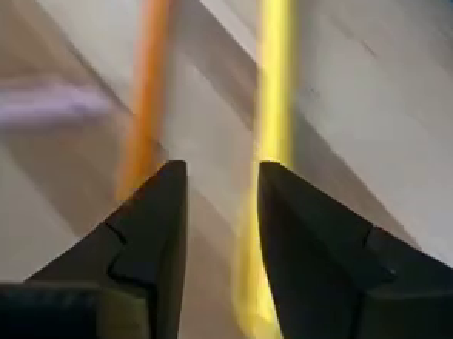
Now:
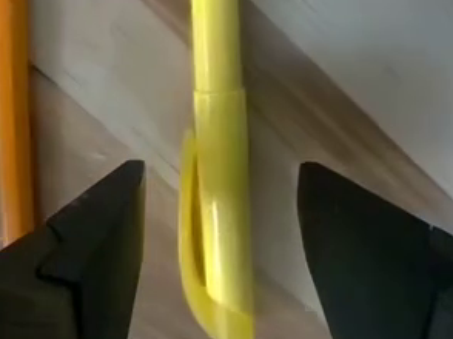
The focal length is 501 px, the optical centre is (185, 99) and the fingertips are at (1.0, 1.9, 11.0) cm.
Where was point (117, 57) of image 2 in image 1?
[208, 138]
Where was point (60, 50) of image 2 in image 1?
[172, 131]
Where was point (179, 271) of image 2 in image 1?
[230, 295]
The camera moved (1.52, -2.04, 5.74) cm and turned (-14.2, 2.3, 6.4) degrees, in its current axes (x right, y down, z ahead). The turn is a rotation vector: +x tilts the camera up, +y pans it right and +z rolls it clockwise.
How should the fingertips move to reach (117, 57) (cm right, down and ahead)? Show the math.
Match in image 1: (208, 138)
Lens distortion: small
With the camera's turn undone = (208, 138) rotated by (14.2, -2.3, -6.4) degrees = (185, 11)
Shift in x = 185 - 117 = 68 px
Pixels from centre = 185 - 185 = 0 px
Depth = (focal length * move right - pixels from centre * move ahead) / shift = (501 * 1.52 - 0 * 5.74) / 68 = (761.52 - 0) / 68 = 761.52 / 68 = 11.2 cm
Right of the camera = (x - centre x) * depth / focal length = (117 - 185) * 11.2 / 501 = -1.5 cm
Down from the camera = (y - centre y) * depth / focal length = (57 - 99) * 11.2 / 501 = -0.9 cm
From the fingertips = (right, down, depth) - fingertips = (-1.5, -0.9, 11.2) - (1.0, 1.9, 11.0) = (-2.5, -2.8, 0.2) cm
Would the fingertips close on that exact spot? no
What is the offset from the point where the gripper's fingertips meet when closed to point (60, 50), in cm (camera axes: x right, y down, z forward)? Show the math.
Match in image 1: (172, 131)
Lens distortion: small
With the camera's turn undone = (172, 131) rotated by (14.2, -2.3, -6.4) degrees = (148, 8)
Shift in x = 148 - 60 = 88 px
Pixels from centre = 148 - 185 = -37 px
Depth = (focal length * move right - pixels from centre * move ahead) / shift = (501 * 1.52 - (-37) * 5.74) / 88 = (761.52 - (-212.38)) / 88 = 973.9 / 88 = 11.1 cm
Right of the camera = (x - centre x) * depth / focal length = (60 - 185) * 11.1 / 501 = -2.8 cm
Down from the camera = (y - centre y) * depth / focal length = (50 - 99) * 11.1 / 501 = -1.1 cm
From the fingertips = (right, down, depth) - fingertips = (-2.8, -1.1, 11.1) - (1.0, 1.9, 11.0) = (-3.8, -3.0, 0.1) cm
Would the fingertips close on that exact spot? no
